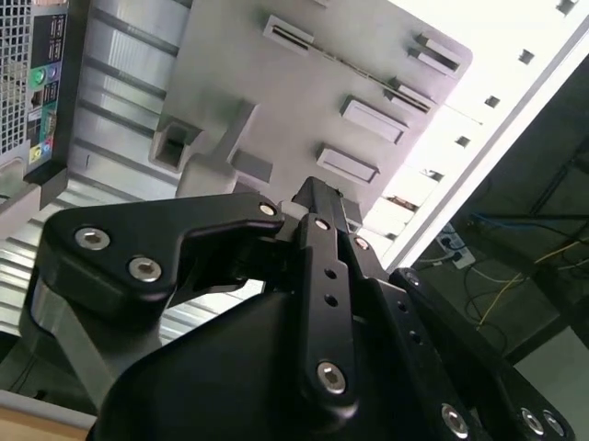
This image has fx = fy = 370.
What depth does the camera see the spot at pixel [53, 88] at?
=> I'd say 29.8 cm.
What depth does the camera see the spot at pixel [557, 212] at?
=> I'd say 124.3 cm.
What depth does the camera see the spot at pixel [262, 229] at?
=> I'd say 11.0 cm.
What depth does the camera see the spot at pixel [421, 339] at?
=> I'd say 8.7 cm.
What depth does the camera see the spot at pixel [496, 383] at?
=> I'd say 8.8 cm.
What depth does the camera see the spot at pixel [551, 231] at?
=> I'd say 127.3 cm.
